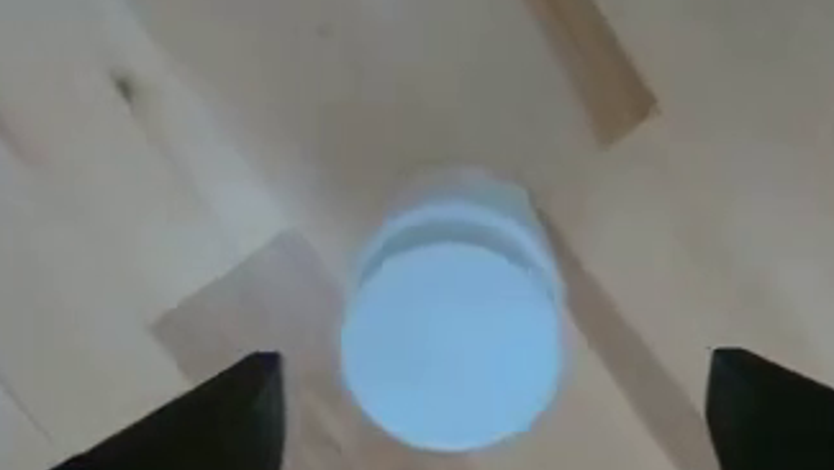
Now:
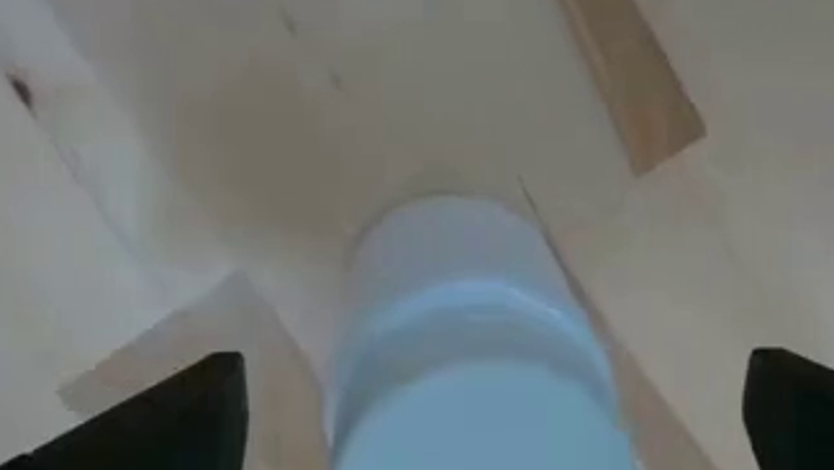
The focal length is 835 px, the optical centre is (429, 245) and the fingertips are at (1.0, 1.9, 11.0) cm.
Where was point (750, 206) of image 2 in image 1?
[699, 170]
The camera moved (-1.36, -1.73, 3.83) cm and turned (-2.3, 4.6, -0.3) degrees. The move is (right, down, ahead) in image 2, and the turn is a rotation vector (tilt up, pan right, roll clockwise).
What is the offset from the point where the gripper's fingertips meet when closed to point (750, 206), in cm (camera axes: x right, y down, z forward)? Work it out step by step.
Same point in image 1: (699, 170)
Lens distortion: small
Without the rotation = (699, 170) rotated by (2.3, -4.6, 0.3) degrees = (628, 139)
Parallax in x = 628 - 750 = -122 px
Pixels from centre = 628 - 429 = 199 px
Depth = (focal length · move right - pixels from centre · move ahead) / parallax = (835 · (-1.36) - 199 · 3.83) / (-122) = (-1135.6 - 762.17) / (-122) = -1897.77 / (-122) = 15.6 cm
Right of the camera = (x - centre x) · depth / focal length = (750 - 429) · 15.6 / 835 = 6.0 cm
Down from the camera = (y - centre y) · depth / focal length = (206 - 245) · 15.6 / 835 = -0.7 cm
Offset = (right, down, depth) - fingertips = (6.0, -0.7, 15.6) - (1.0, 1.9, 11.0) = (5.0, -2.6, 4.6) cm
Between the fingers? no
